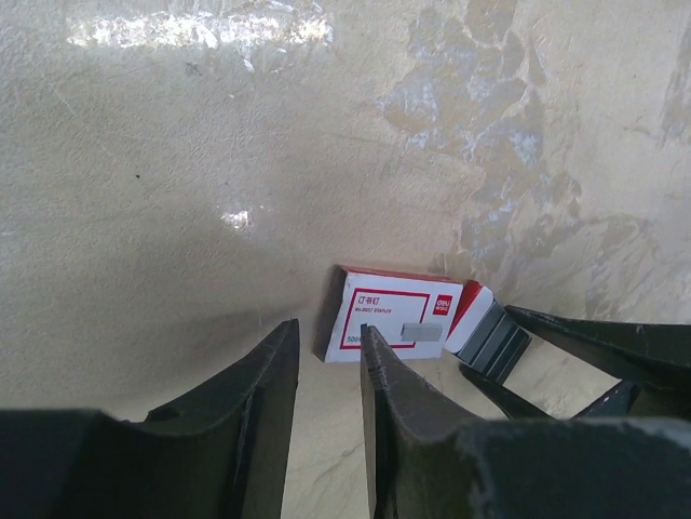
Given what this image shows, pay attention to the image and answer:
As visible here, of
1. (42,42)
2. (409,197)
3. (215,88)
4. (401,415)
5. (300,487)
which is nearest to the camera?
(401,415)

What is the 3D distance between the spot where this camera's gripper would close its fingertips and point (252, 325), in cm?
3.2

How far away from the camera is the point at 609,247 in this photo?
0.960 ft

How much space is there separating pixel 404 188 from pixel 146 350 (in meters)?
0.116

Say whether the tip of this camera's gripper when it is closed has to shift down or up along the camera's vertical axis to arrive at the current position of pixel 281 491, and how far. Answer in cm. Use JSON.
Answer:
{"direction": "down", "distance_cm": 3.4}

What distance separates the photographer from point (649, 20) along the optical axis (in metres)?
0.234

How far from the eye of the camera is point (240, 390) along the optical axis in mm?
86

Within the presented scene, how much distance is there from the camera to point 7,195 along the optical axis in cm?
10.8

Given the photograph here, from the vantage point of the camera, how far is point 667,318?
403mm

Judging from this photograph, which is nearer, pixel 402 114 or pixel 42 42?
pixel 42 42

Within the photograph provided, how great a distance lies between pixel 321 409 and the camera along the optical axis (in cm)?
19.3

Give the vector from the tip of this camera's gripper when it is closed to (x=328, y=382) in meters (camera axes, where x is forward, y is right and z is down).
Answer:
(0.042, -0.002, 0.029)

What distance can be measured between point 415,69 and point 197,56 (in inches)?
3.23

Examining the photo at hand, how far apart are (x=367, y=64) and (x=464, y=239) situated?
0.318 ft

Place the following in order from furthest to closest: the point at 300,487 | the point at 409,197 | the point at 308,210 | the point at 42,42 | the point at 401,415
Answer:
the point at 300,487, the point at 409,197, the point at 308,210, the point at 42,42, the point at 401,415

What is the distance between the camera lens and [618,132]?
253mm

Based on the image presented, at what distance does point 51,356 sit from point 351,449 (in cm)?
14.2

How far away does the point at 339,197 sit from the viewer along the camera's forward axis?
16.2 centimetres

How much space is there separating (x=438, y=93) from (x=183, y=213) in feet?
0.365

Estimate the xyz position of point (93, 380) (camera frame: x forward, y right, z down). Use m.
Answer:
(0.134, -0.084, 0.038)

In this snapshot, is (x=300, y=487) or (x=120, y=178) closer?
(x=120, y=178)

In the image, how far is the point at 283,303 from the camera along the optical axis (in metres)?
0.164

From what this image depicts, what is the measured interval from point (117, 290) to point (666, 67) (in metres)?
0.325

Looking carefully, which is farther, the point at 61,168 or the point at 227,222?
the point at 227,222

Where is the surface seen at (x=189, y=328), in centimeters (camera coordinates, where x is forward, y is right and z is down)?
(14.6, -5.7, 2.3)

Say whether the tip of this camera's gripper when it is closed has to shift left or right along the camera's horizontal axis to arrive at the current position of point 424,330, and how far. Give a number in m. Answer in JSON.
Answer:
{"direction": "right", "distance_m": 0.042}

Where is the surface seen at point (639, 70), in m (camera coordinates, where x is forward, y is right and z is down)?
(0.245, 0.169, -0.113)
